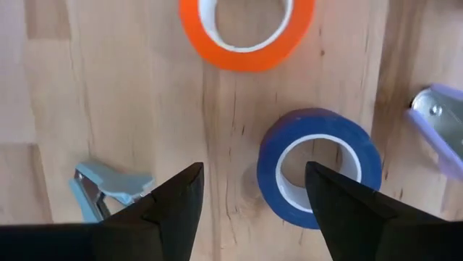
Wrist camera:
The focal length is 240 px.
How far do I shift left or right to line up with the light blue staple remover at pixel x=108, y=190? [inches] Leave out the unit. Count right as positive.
-3.3
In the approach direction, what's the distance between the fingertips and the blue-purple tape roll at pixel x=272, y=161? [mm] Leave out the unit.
11
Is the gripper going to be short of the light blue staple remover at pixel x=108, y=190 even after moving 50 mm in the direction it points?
No.
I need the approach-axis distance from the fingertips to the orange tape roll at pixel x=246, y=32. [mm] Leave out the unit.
47
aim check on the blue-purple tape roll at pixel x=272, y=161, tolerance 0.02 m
Yes.
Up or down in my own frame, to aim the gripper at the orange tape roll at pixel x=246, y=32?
up
